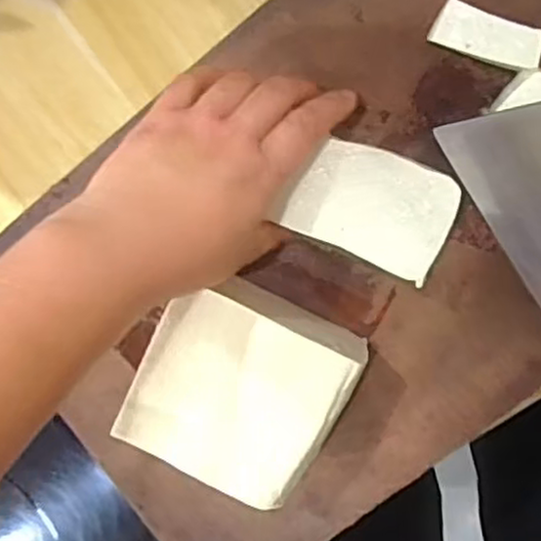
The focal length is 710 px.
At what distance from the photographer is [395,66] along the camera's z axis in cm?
42.6

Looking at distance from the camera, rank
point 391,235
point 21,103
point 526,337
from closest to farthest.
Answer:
point 391,235 → point 526,337 → point 21,103

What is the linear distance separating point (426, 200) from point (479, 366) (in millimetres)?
127

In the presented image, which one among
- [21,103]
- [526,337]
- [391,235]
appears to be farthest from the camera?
[21,103]

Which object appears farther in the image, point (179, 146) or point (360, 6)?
point (360, 6)

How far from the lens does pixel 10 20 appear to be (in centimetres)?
49.4

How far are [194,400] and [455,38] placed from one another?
0.260 meters

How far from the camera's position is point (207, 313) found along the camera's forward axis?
0.418 m

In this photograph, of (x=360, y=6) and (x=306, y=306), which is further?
(x=306, y=306)

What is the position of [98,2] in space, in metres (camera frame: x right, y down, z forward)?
(-0.120, -0.186, 0.477)

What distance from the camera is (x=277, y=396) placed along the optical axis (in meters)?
0.418

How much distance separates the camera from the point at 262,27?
0.434m

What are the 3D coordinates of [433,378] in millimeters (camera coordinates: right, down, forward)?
(105, 69, 463)

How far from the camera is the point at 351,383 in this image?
0.410 meters

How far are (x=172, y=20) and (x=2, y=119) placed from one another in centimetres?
14.4

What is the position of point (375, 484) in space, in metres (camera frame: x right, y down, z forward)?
(0.070, 0.140, 0.487)

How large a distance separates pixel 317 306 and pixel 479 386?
0.115 metres

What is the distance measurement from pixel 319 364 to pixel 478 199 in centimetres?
13.1

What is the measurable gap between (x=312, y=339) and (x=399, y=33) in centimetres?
19.4

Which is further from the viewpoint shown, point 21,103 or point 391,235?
point 21,103

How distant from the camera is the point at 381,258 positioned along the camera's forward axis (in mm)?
407

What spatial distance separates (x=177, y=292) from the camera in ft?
1.151

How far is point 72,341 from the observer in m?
0.309
